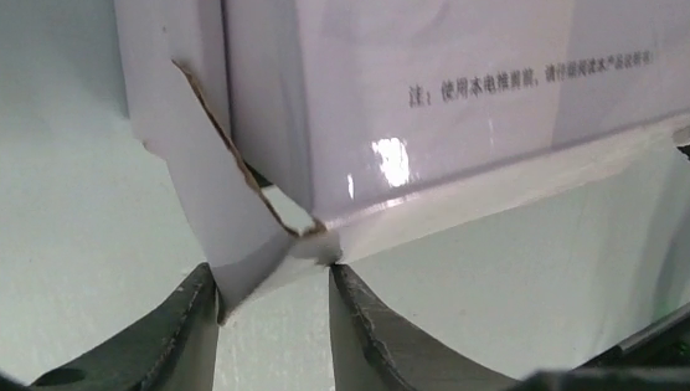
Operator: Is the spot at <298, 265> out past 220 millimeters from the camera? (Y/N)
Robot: N.
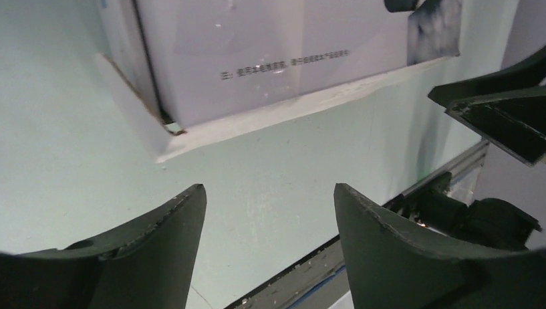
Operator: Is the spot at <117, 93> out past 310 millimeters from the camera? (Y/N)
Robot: N.
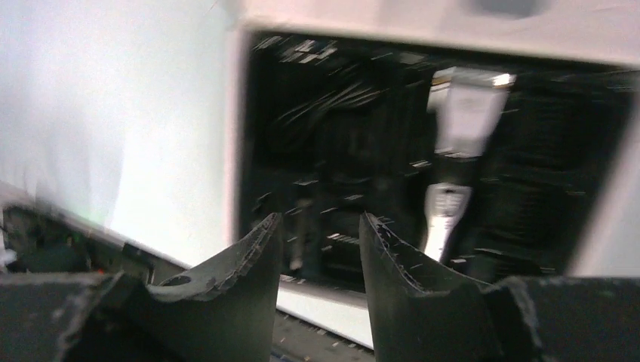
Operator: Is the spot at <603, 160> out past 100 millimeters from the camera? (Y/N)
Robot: Y.
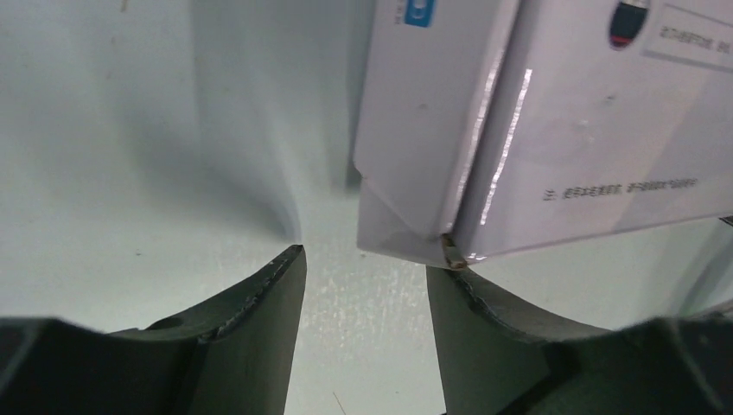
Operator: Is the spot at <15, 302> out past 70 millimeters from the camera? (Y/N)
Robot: Y.
